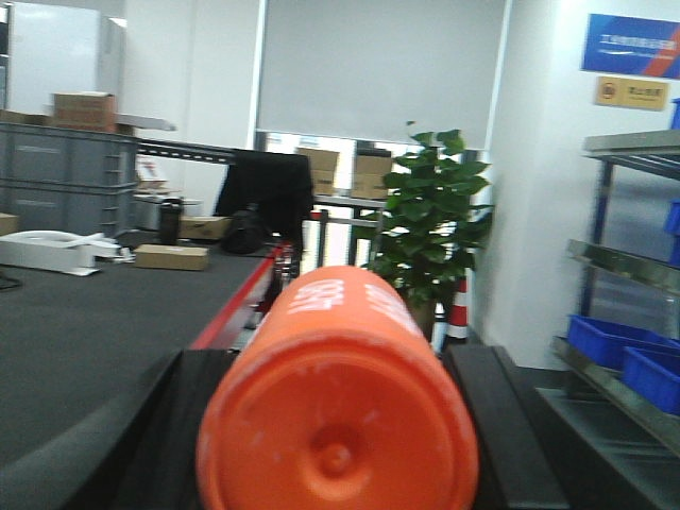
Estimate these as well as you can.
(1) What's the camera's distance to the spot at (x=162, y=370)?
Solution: Relative to the camera, the spot at (x=162, y=370) sits at a depth of 0.108 metres.
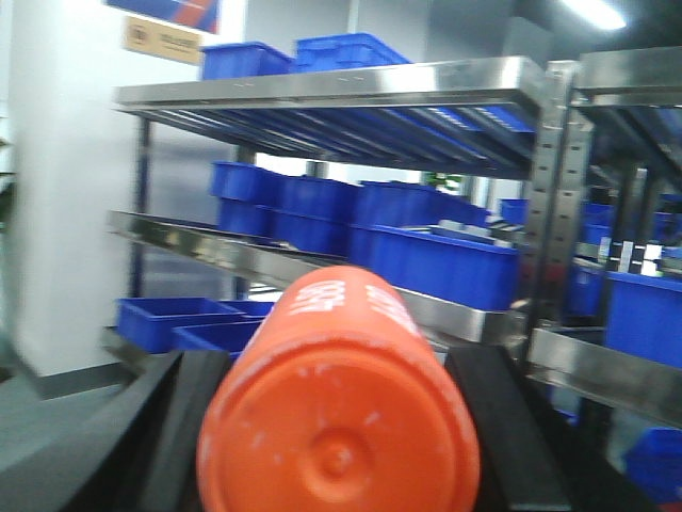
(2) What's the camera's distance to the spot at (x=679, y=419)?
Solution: Relative to the camera, the spot at (x=679, y=419) sits at a depth of 1.004 metres.
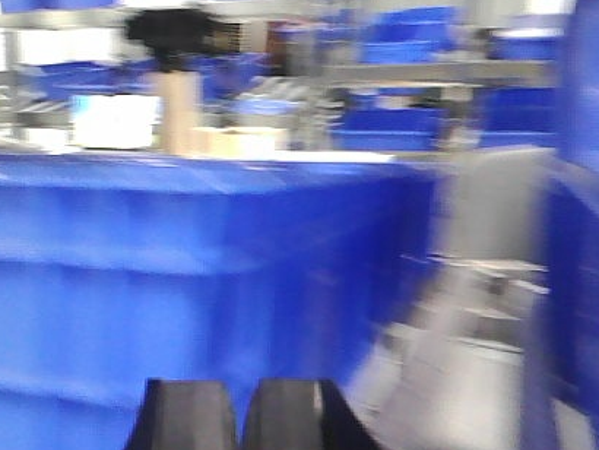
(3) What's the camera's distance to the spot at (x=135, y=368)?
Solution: Relative to the camera, the spot at (x=135, y=368) sits at a depth of 0.259 metres.
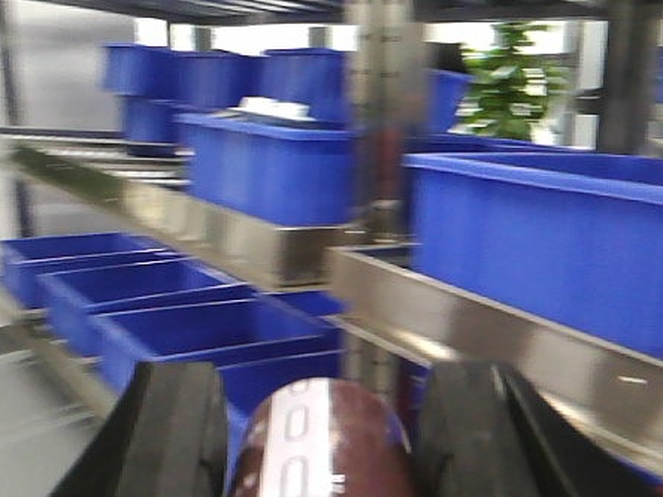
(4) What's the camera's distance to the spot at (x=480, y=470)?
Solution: Relative to the camera, the spot at (x=480, y=470) sits at a depth of 0.093 metres.
